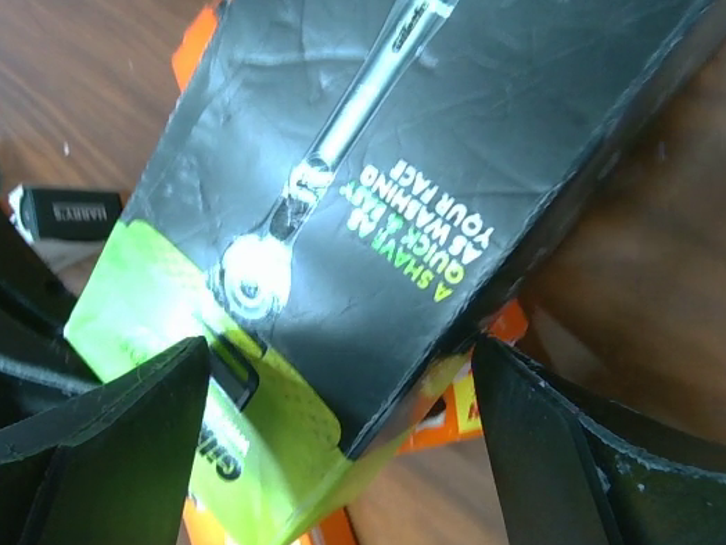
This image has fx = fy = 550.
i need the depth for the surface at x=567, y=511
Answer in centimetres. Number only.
8.8
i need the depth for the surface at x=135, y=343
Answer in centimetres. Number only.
16.3
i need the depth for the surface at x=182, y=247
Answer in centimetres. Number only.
15.1
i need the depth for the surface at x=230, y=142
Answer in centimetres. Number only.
14.1
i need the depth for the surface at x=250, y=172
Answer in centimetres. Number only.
13.8
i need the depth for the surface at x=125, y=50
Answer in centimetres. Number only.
32.7
